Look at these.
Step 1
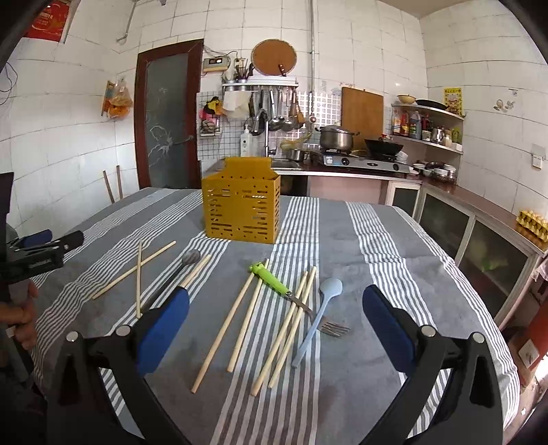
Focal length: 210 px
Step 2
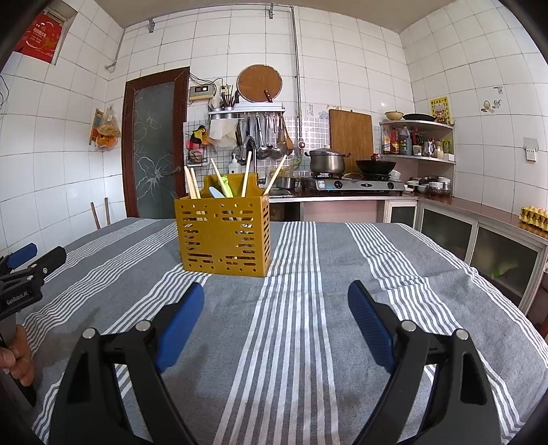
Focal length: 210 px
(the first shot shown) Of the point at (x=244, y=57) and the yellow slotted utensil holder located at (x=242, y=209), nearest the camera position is the yellow slotted utensil holder located at (x=242, y=209).
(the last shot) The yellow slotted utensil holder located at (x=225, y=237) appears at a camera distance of 32.7 cm.
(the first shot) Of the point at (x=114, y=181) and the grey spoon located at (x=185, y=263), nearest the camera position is the grey spoon located at (x=185, y=263).
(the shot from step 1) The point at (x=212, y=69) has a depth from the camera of 130.1 cm.
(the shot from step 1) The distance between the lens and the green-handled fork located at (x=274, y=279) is 30.8 cm.
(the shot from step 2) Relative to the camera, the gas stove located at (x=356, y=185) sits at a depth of 125.7 cm.
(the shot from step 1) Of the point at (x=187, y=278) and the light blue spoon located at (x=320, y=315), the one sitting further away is the point at (x=187, y=278).
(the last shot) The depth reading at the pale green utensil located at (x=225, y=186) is 36.0 cm.
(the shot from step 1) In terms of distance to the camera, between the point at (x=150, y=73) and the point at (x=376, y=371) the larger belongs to the point at (x=150, y=73).
